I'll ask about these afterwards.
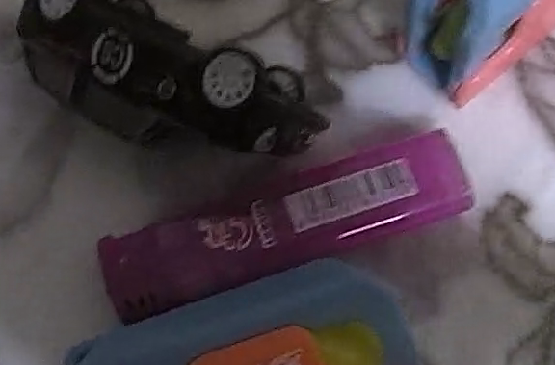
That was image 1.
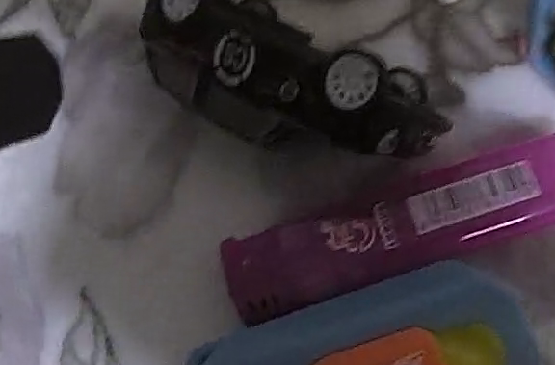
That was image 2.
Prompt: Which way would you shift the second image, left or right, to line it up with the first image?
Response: Left.

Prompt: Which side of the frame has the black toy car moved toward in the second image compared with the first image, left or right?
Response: Right.

